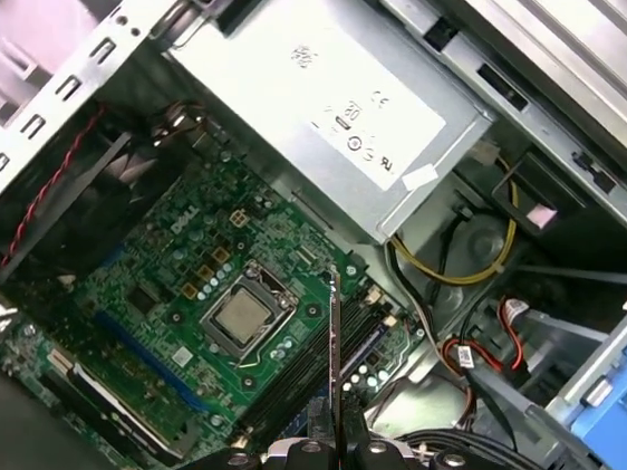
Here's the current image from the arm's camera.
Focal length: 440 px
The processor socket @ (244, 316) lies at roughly 335 mm from the camera.
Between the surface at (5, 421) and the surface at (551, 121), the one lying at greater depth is the surface at (5, 421).
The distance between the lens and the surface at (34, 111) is 185 mm.
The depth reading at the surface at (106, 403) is 269 mm.
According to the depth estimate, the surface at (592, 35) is 364 mm from the camera.
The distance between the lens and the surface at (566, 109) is 189 mm.
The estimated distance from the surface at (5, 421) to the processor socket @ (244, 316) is 181 mm.
